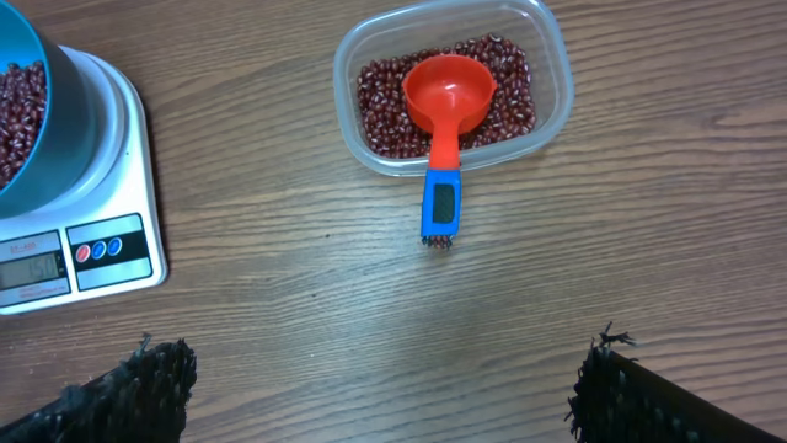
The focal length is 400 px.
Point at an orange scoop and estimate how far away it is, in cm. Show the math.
Position in the image: (449, 84)
Edge pixels: (403, 89), (477, 126)
Size in pixels = sqrt((477 - 403)^2 + (126 - 89)^2) = 83 px
Real size: about 6.1 cm
Depth = focal length * real size / size in pixels = 400 * 6.1 / 83 = 29.4 cm
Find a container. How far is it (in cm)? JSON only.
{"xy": [435, 23], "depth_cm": 29.1}
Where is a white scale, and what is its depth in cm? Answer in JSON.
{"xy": [80, 246], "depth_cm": 33.3}
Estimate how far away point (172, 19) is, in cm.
37.3
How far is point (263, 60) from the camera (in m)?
0.362
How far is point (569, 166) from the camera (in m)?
0.332
